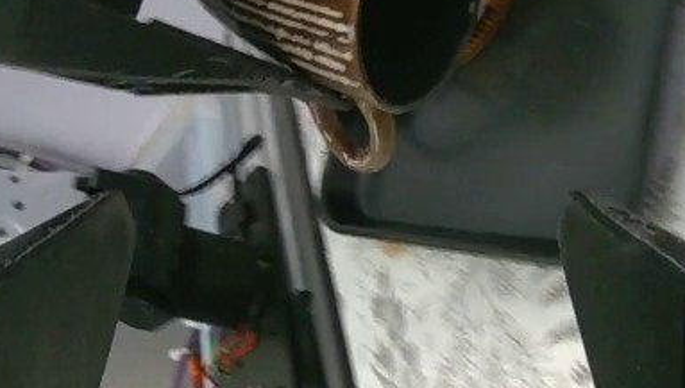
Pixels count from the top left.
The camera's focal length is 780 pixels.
The spot at pixel (508,29) has a depth from the camera of 44.2 cm.
The spot at pixel (215,317) has a depth from the camera of 53.7 cm.
The spot at pixel (174,6) has a depth from the camera of 74.9 cm.
The spot at pixel (600,49) has a depth from the camera of 38.4 cm.
The spot at pixel (625,356) has a depth from the camera of 11.7 cm.
The spot at pixel (453,59) has a depth from the camera of 23.5 cm.
Measured from the camera, the spot at pixel (147,204) is 48.7 cm away.
The spot at pixel (215,317) and the spot at pixel (174,6) sit about 35.1 cm from each other.
